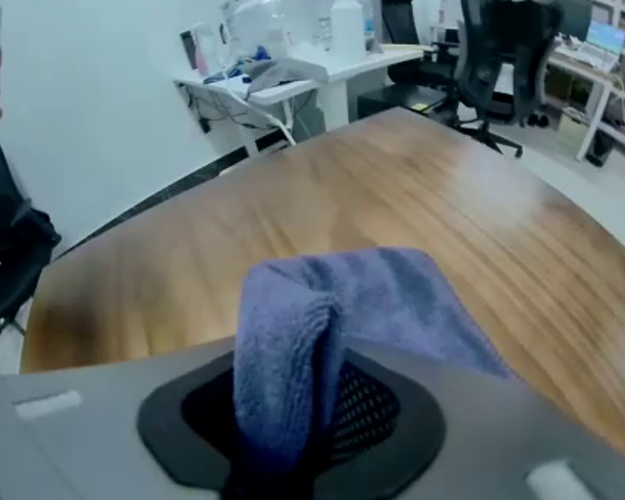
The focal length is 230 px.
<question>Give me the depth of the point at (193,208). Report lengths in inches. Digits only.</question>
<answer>9.2</answer>
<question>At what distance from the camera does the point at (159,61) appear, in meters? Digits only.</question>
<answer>0.871</answer>
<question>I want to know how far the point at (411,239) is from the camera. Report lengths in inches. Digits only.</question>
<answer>7.0</answer>
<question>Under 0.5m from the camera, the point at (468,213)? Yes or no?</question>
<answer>yes</answer>
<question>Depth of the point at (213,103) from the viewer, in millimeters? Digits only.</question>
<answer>1184</answer>
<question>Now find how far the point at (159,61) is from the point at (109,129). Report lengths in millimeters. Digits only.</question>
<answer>492</answer>
